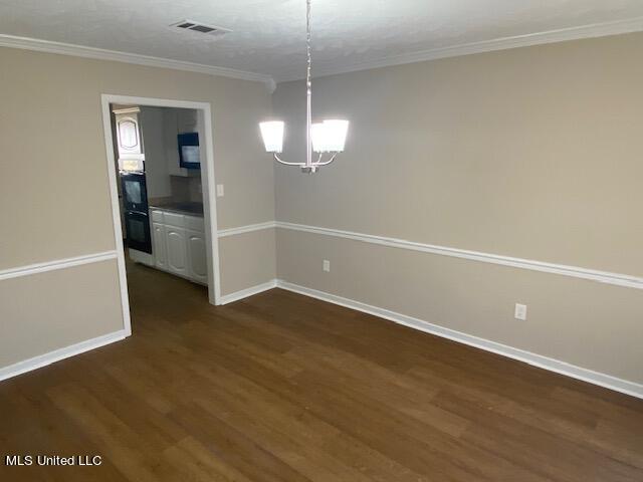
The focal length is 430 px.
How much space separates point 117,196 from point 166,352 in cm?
136

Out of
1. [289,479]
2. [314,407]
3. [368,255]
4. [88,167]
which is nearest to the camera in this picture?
[289,479]

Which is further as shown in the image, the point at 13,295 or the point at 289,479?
the point at 13,295

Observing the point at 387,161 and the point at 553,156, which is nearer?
the point at 553,156

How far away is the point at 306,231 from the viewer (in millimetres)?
4695

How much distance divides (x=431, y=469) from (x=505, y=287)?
164cm

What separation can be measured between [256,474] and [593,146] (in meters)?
2.90

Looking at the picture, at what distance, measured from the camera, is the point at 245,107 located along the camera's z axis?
175 inches

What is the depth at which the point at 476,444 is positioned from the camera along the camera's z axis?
2457 millimetres

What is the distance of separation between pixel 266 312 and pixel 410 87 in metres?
2.53

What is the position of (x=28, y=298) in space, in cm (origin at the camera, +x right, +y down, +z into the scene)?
(-219, 43, 320)

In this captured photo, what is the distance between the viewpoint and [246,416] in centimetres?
271

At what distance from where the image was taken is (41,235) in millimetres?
3191

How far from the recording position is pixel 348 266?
4.41 meters

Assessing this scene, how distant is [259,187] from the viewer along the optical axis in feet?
15.5

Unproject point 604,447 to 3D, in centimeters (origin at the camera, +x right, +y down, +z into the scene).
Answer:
(161, 118, 243)

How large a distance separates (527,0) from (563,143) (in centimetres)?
113

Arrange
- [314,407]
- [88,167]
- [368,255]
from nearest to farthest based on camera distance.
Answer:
1. [314,407]
2. [88,167]
3. [368,255]

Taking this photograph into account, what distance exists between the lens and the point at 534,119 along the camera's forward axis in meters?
3.04

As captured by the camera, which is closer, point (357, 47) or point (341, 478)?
point (341, 478)

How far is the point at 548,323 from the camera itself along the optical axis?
10.5 ft

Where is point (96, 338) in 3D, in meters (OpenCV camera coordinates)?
(-1.90, 0.83, 3.62)

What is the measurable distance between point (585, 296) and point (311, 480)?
2239mm
